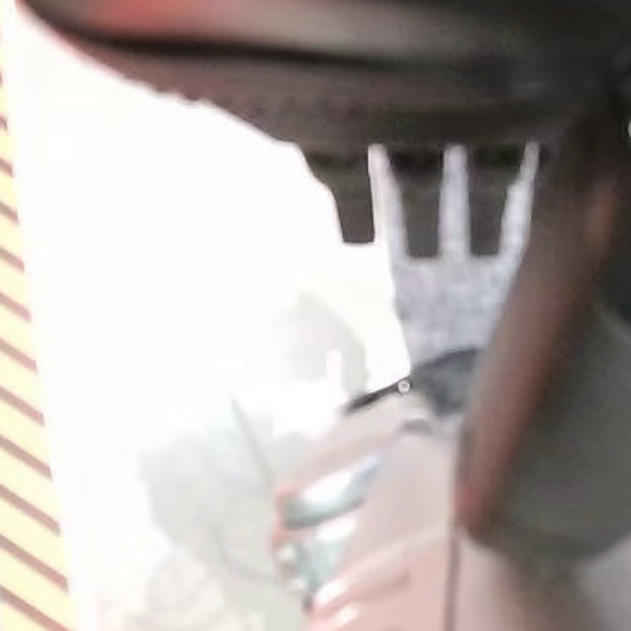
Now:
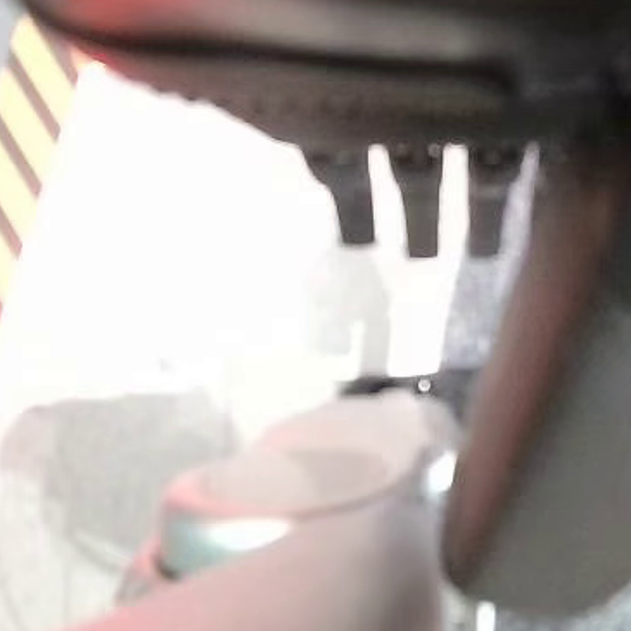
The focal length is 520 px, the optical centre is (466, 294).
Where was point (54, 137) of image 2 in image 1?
[29, 322]
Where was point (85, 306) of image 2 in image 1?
[117, 438]
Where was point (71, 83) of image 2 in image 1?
[22, 274]
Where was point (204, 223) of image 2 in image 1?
[179, 337]
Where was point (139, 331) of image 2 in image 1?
[167, 438]
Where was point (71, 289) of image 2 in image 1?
[100, 430]
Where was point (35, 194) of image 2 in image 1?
[36, 371]
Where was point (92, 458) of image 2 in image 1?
[175, 544]
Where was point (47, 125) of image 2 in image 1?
[19, 315]
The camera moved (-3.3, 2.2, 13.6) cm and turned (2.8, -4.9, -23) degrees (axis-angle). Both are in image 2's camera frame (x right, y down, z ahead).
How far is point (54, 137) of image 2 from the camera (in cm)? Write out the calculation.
Match in image 1: (29, 322)
Lens distortion: small
With the camera's turn undone = (29, 322) rotated by (-2.8, 4.9, 23) degrees = (117, 191)
Shift in x = 117 - 54 = 63 px
Pixels from centre = 117 - 466 = -349 px
Depth = (focal length · move right - pixels from centre · move ahead) / shift = (520 · (-3.3) - (-349) · 13.6) / 63 = (-1716 - (-4746.4)) / 63 = 3030.4 / 63 = 48.1 cm
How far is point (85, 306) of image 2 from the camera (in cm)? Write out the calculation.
Match in image 1: (117, 438)
Lens distortion: small
With the camera's turn undone = (117, 438) rotated by (-2.8, 4.9, 23) degrees = (144, 323)
Shift in x = 144 - 85 = 59 px
Pixels from centre = 144 - 466 = -322 px
Depth = (focal length · move right - pixels from centre · move ahead) / shift = (520 · (-3.3) - (-322) · 13.6) / 59 = (-1716 - (-4379.2)) / 59 = 2663.2 / 59 = 45.1 cm
